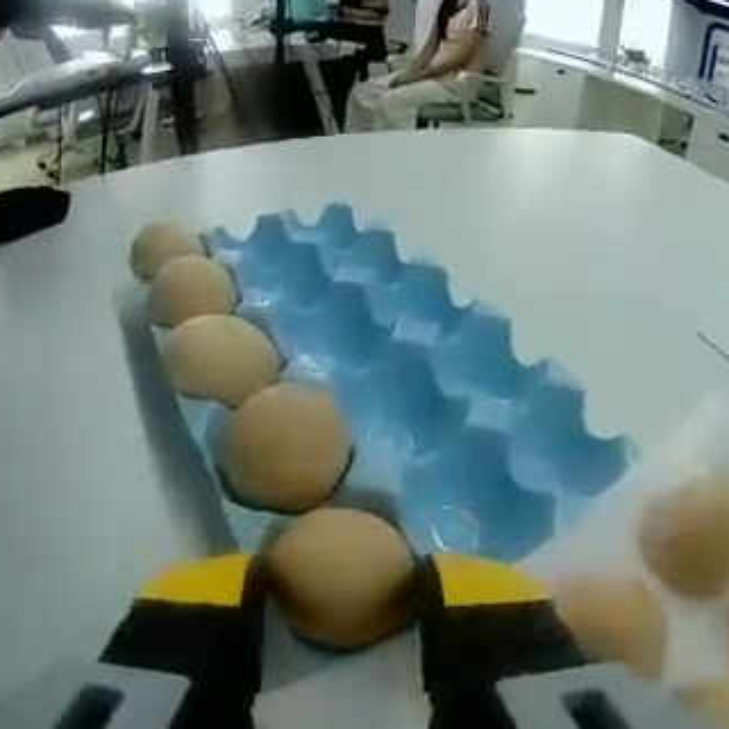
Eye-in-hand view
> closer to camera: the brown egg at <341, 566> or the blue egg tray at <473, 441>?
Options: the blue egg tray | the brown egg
the brown egg
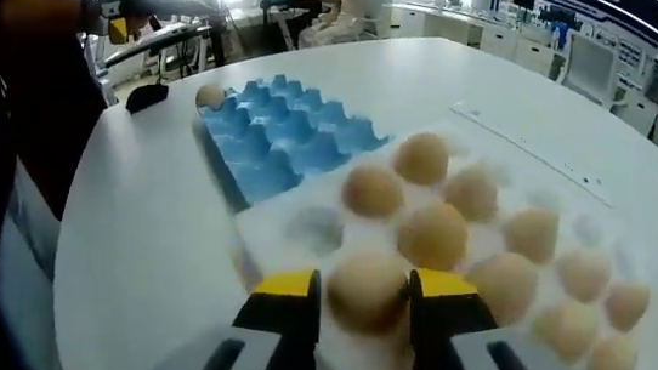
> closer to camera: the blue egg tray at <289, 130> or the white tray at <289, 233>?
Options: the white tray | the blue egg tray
the white tray
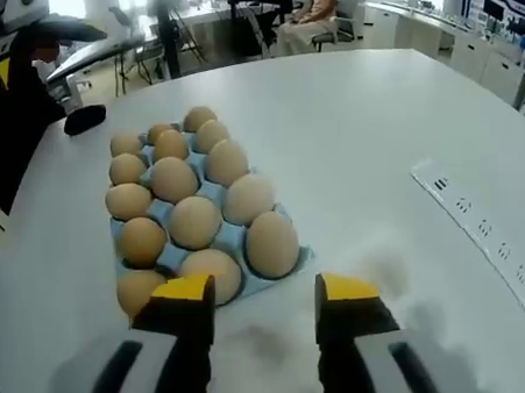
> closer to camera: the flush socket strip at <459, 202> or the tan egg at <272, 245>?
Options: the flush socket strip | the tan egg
the tan egg
